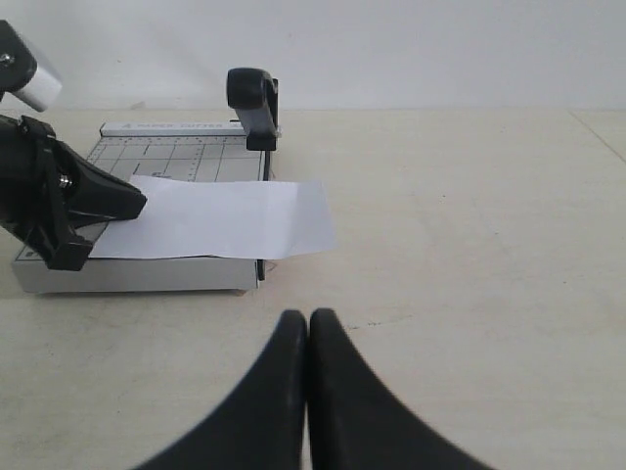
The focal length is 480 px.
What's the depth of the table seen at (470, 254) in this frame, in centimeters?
42.2 cm, roughly.
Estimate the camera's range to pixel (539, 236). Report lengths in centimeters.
44.2 cm or so.
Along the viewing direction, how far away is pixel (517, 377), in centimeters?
Close to 32.3 cm.
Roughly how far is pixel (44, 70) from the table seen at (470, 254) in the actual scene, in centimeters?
Just about 34.6 cm.
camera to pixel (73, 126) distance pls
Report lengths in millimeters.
625 mm or so.
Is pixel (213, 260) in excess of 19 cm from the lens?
yes
